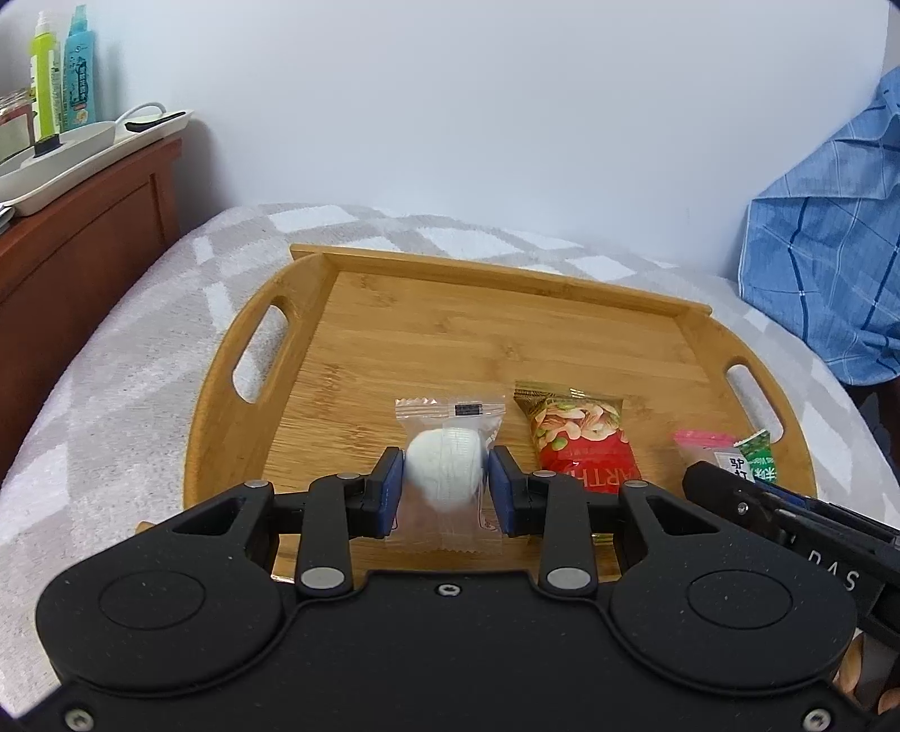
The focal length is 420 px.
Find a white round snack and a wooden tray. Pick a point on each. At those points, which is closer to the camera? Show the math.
White round snack: pixel (442, 466), depth ≈ 13.8 cm
Wooden tray: pixel (379, 329), depth ≈ 27.7 cm
Depths: 13.8 < 27.7
Answer: white round snack
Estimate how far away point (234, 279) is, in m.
0.328
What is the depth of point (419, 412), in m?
0.165
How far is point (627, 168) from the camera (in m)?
0.483
